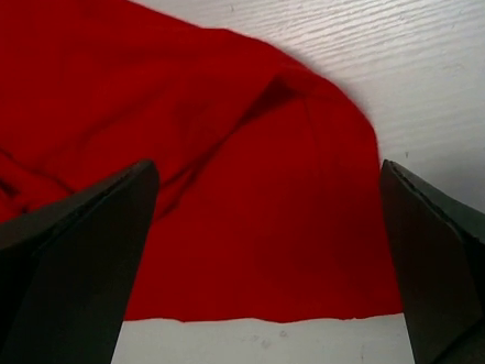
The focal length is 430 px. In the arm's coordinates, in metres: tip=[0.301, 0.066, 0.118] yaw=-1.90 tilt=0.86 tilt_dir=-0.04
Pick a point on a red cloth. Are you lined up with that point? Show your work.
Red cloth: at (67, 83)
Where the gripper would land, going straight down: (331, 140)
Offset right in the picture ≈ -0.183 m
Offset up in the picture ≈ 0.032 m
Picture right, in the arm's axes = (cos(yaw), sin(yaw)) = (cos(-1.90), sin(-1.90)) = (-0.323, -0.946)
Picture up, in the arm's axes = (-sin(yaw), cos(yaw)) = (0.946, -0.323)
Move = offset right × picture right + offset up × picture up = -0.183 × (-0.323, -0.946) + 0.032 × (0.946, -0.323) = (0.089, 0.163) m
Goal = tip + move = (0.301, 0.066) + (0.089, 0.163) = (0.390, 0.229) m
Length of the move = √(0.089² + 0.163²) = 0.186 m
Lined up (within 0.02 m)? 0.186 ≥ 0.02, so no
